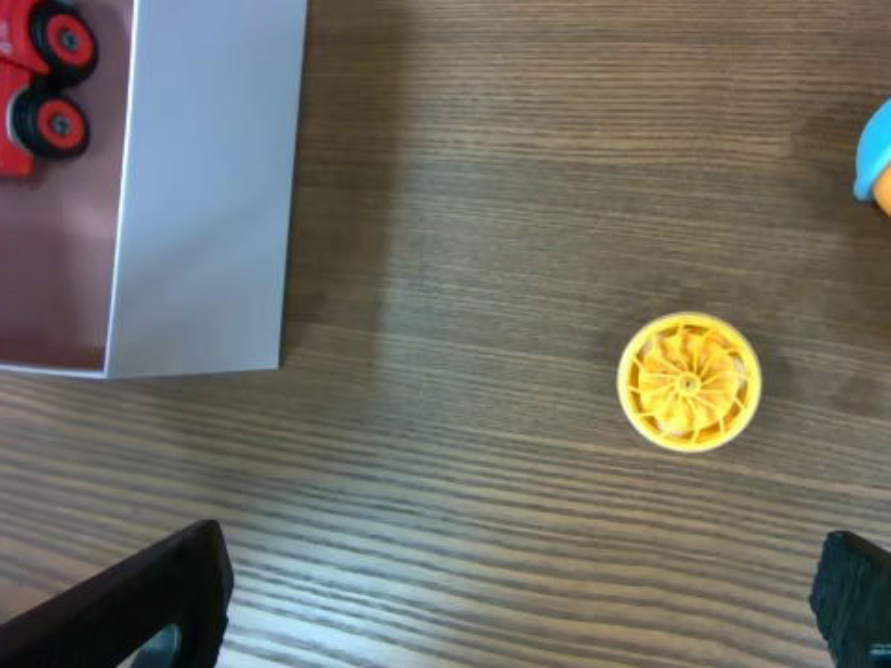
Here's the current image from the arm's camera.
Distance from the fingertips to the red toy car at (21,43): 34.3 cm.
